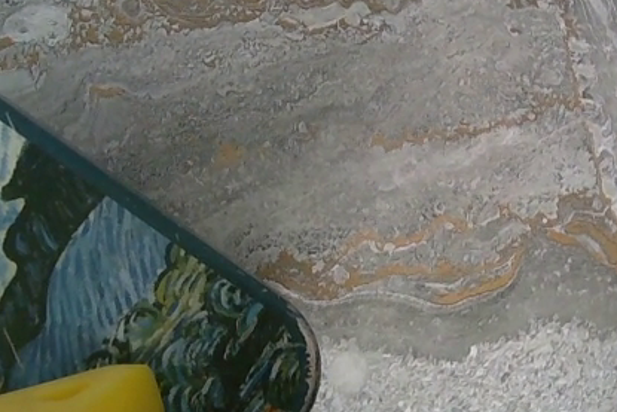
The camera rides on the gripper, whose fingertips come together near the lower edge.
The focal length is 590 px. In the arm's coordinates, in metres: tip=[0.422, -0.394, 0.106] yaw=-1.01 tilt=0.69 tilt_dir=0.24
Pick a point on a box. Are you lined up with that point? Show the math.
Box: at (85, 314)
Where the gripper would land if lowered vertically: (337, 348)
Error right in the picture: about -0.051 m
Error up in the picture: about 0.013 m
Picture right, in the arm's axes = (cos(yaw), sin(yaw)) = (cos(-1.01), sin(-1.01)) = (0.532, -0.847)
Picture up, in the arm's axes = (-sin(yaw), cos(yaw)) = (0.847, 0.532)
Move = error right * picture right + error up * picture up = -0.051 * (0.532, -0.847) + 0.013 * (0.847, 0.532) = (-0.016, 0.050) m
New position = tip + move = (0.422, -0.394) + (-0.016, 0.050) = (0.406, -0.344) m
Length of the move = sqrt((-0.016)^2 + 0.050^2) = 0.052 m
Lined up (within 0.02 m)? 0.052 >= 0.02, so no
